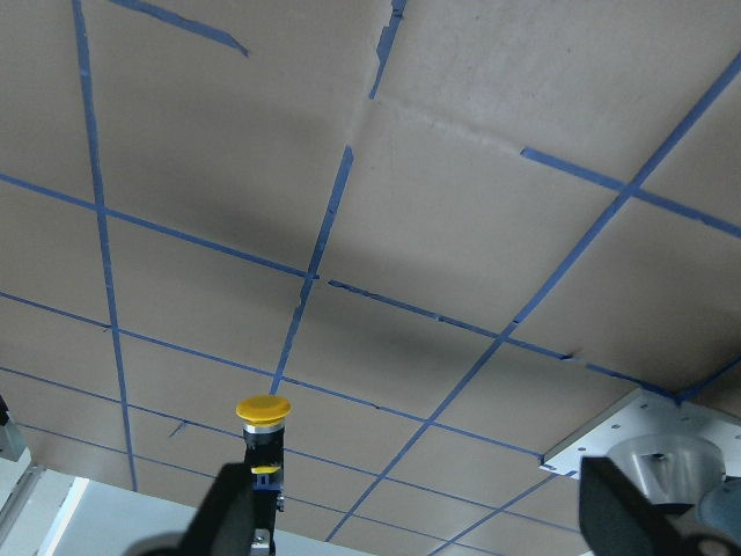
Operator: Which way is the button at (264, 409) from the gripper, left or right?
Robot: left
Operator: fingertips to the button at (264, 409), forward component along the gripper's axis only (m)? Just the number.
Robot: 0.312
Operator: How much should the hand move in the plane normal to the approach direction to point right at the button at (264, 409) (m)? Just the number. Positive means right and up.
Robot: [-0.110, -0.095]
